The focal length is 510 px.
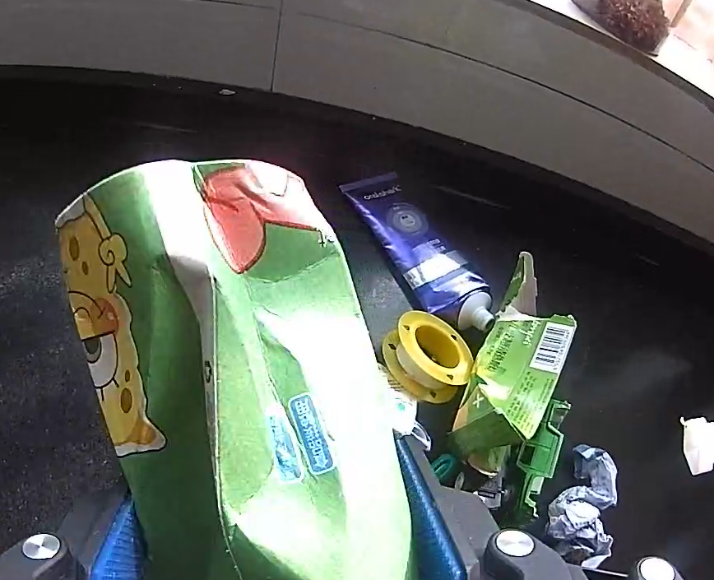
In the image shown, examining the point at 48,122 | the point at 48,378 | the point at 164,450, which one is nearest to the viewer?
the point at 164,450

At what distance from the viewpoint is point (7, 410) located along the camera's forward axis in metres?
0.239

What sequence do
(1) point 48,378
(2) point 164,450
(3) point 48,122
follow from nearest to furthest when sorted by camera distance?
(2) point 164,450
(1) point 48,378
(3) point 48,122

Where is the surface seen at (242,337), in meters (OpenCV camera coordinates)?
(-0.020, 0.008, 0.085)

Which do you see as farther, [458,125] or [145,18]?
[458,125]

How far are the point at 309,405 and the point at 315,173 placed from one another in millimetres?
318

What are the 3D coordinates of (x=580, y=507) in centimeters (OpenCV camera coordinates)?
(14.0, 12.6, 26.5)

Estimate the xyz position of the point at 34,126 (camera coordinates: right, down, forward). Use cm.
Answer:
(-27.1, -14.9, 35.6)

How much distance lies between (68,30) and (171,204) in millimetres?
355

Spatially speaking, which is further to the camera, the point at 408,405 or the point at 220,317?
the point at 408,405

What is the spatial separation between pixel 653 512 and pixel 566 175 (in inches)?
10.93

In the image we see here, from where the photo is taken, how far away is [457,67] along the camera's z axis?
333mm

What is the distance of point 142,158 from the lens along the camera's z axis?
359 millimetres

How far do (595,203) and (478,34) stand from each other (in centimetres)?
17.8

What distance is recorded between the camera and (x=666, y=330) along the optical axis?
40.2 centimetres

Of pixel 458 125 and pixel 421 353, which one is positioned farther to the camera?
pixel 458 125

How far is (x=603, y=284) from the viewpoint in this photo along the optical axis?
0.406 metres

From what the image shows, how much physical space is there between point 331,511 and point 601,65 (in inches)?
13.87

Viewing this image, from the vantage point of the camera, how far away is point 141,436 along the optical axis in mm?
82

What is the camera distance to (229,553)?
0.076 m

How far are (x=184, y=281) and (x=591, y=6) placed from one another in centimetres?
35.1

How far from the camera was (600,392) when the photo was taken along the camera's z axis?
34.8 cm

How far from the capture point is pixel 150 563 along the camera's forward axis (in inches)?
3.20
